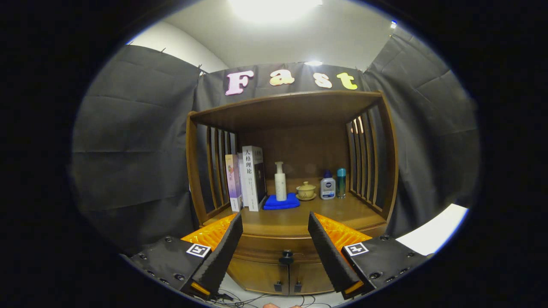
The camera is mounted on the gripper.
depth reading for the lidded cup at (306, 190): 53 centimeters
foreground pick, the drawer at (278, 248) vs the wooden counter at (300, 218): The drawer
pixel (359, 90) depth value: 96 centimeters
